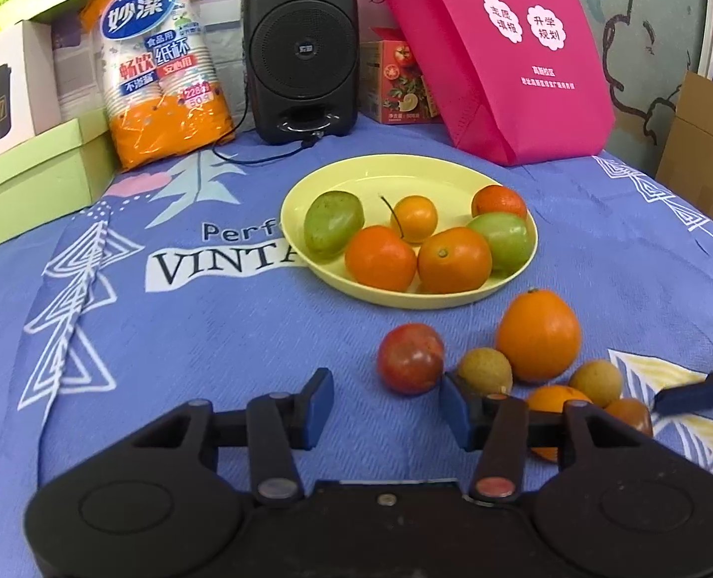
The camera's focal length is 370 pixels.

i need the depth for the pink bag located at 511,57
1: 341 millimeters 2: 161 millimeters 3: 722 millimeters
1: 341 millimeters
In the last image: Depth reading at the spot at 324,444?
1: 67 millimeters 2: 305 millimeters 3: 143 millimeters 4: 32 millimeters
3: 143 millimeters
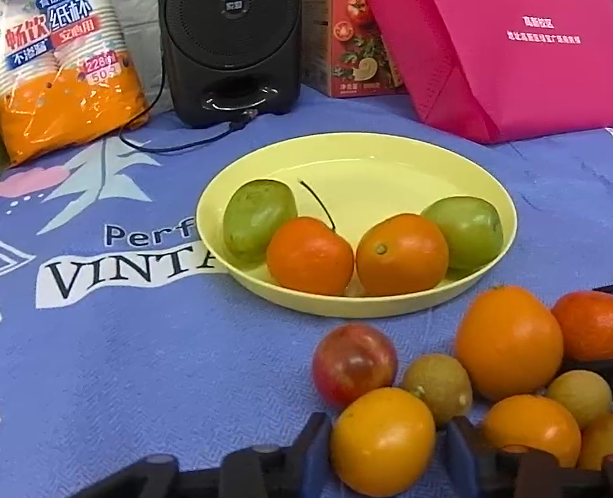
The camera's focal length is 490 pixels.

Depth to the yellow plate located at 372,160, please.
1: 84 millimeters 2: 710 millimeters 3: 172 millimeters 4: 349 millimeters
4: 349 millimeters
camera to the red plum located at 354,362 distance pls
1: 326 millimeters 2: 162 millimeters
2: 162 millimeters
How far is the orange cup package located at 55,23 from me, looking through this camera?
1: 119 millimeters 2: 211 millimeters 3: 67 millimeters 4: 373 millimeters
4: 373 millimeters
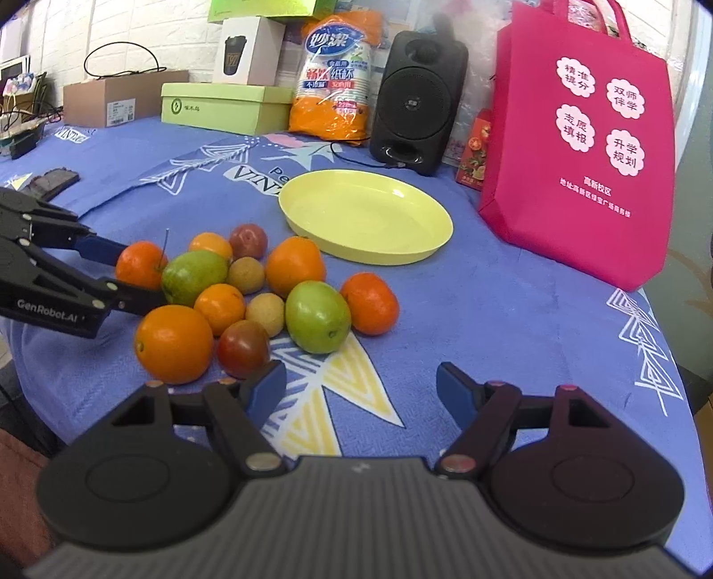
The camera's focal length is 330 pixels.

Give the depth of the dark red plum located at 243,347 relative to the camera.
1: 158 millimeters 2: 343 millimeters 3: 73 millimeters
1: 158 millimeters
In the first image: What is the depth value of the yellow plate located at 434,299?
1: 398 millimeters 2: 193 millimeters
2: 193 millimeters
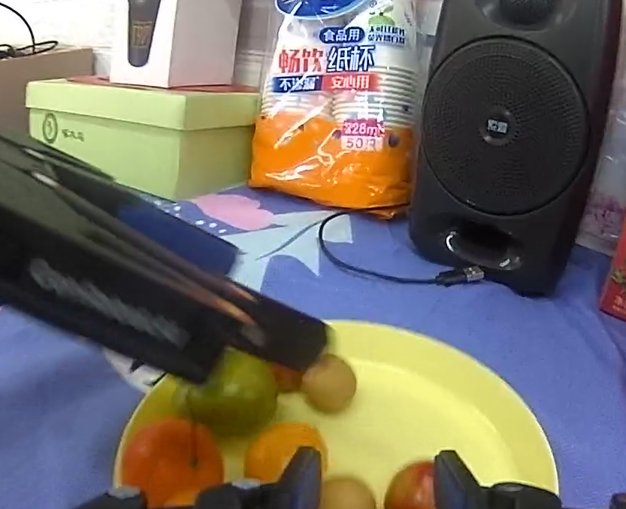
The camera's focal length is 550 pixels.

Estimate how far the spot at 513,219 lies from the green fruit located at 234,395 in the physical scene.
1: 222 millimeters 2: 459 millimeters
1: 222 millimeters
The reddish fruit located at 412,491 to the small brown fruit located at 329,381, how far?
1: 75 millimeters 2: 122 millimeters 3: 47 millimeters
1: 75 millimeters
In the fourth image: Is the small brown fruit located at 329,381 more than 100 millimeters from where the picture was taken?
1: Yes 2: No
1: Yes
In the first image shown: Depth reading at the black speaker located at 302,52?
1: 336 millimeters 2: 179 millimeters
1: 336 millimeters
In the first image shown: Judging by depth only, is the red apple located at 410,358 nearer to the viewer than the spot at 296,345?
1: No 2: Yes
2: Yes
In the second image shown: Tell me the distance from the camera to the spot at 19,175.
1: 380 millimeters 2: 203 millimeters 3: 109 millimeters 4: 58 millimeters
1: 380 millimeters
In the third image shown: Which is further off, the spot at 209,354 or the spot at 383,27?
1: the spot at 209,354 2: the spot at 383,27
2: the spot at 383,27
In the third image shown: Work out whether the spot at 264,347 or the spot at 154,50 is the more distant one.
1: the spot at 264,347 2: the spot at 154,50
2: the spot at 154,50
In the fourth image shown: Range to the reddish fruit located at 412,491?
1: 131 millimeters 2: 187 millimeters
2: 187 millimeters
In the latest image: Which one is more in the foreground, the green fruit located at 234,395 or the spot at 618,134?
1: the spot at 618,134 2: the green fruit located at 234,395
2: the green fruit located at 234,395
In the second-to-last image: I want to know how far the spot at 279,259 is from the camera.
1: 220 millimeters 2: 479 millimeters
1: 220 millimeters
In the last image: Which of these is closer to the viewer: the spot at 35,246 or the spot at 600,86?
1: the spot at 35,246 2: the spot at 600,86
1: the spot at 35,246
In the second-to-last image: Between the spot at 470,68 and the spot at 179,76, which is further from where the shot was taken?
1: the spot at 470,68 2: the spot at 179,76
2: the spot at 179,76
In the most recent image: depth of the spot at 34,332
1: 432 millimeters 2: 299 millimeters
2: 299 millimeters
